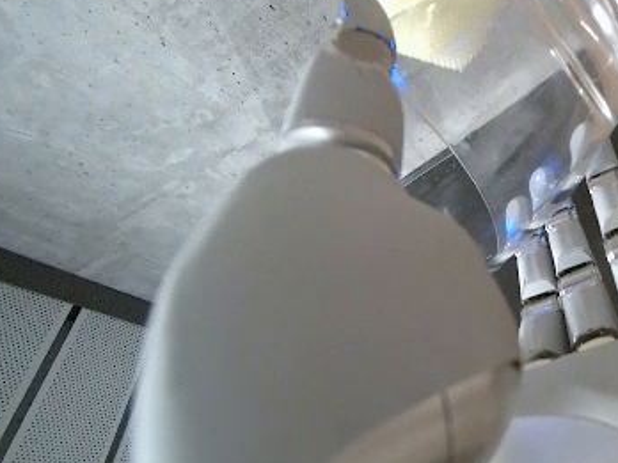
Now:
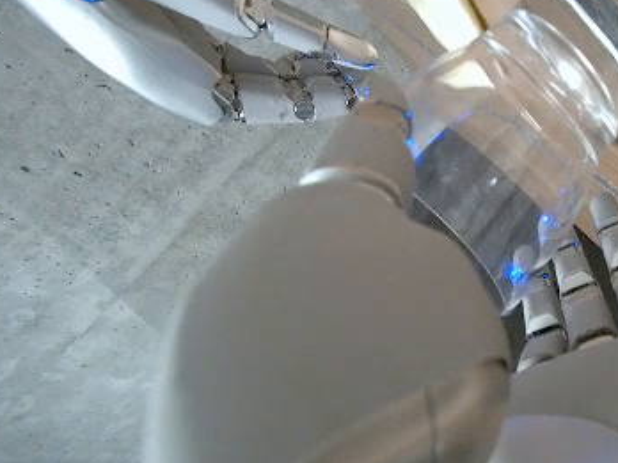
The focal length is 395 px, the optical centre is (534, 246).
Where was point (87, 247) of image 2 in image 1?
[262, 76]
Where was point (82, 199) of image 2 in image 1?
[269, 32]
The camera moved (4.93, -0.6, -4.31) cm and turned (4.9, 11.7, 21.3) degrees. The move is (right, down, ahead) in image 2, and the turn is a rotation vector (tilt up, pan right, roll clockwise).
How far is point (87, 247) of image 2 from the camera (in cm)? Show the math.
In image 1: (262, 76)
Lens distortion: small, but non-square pixels can throw off triangulation
Depth ≈ 74.3 cm
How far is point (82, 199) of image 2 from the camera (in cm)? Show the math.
In image 1: (269, 32)
Lens distortion: small, but non-square pixels can throw off triangulation
Depth ≈ 70.2 cm
